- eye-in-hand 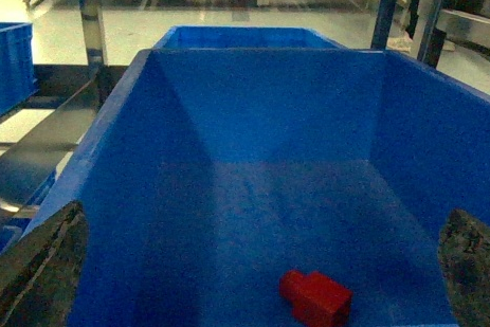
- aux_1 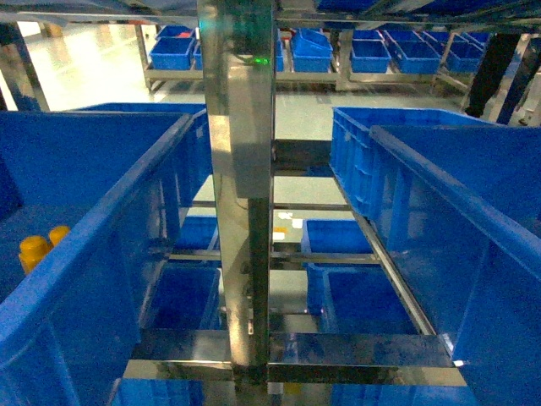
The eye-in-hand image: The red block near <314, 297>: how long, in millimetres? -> About 63 millimeters
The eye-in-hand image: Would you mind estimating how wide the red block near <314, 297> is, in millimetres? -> About 44 millimeters
